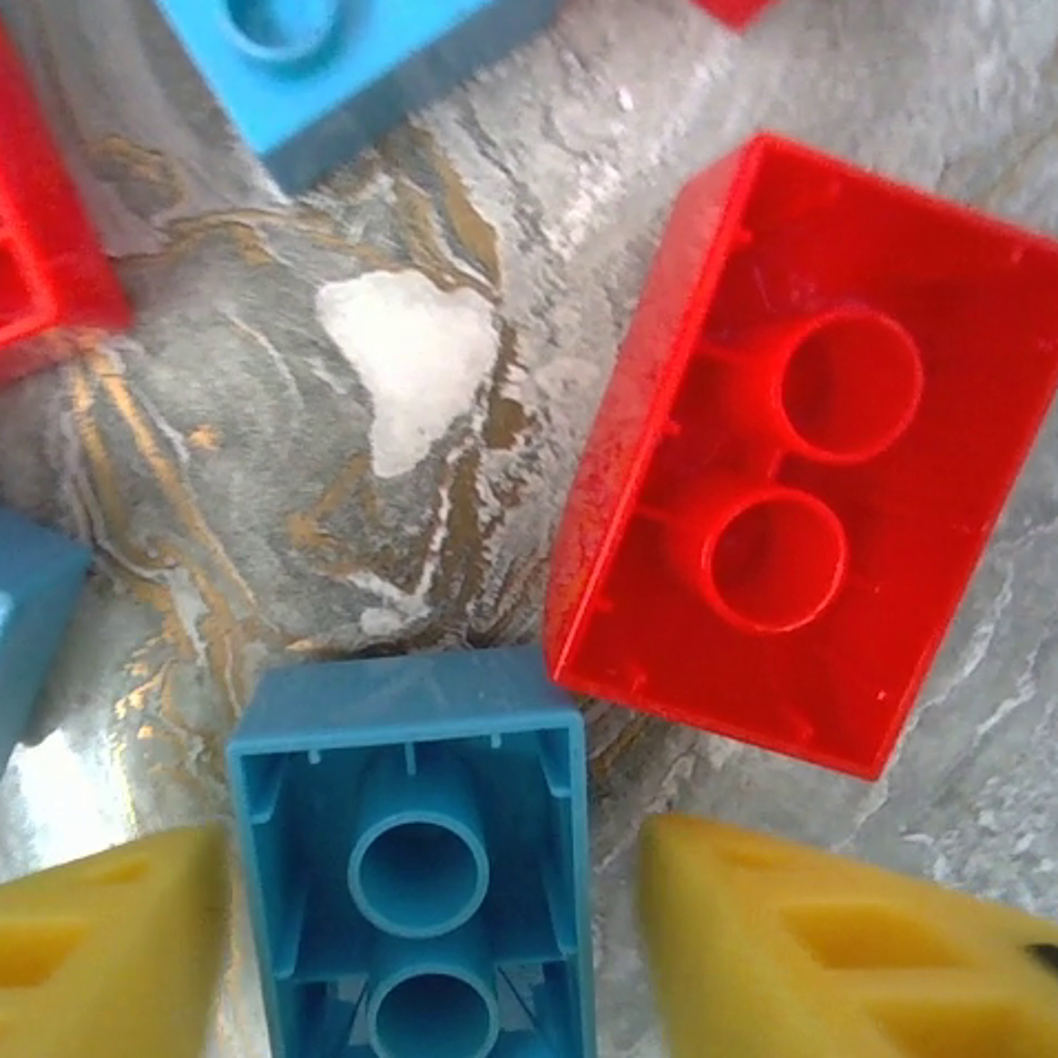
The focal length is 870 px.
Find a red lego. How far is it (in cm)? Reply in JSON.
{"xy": [848, 353], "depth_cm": 7.4}
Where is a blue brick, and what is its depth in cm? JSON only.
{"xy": [410, 786], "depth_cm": 8.4}
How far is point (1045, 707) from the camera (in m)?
0.101
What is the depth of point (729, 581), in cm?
8.0
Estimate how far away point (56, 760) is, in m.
0.101
